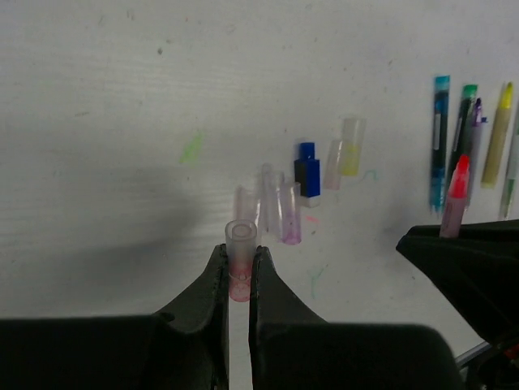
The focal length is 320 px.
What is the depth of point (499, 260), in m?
0.17
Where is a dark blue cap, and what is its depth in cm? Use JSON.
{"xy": [306, 148], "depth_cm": 19.4}
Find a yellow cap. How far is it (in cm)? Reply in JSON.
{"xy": [505, 103], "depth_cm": 31.0}
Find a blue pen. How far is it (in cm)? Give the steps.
Position in the image: (442, 83)
Opposite edges: (436, 212), (442, 76)
Apparent size = √((442 − 436)² + (212 − 76)²) = 136 px
Real size ≈ 11.8 cm
Distance from the camera = focal length × real size / apparent size = 320 × 11.8 / 136 = 27.8 cm
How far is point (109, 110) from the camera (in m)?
0.14
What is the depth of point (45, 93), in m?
0.13
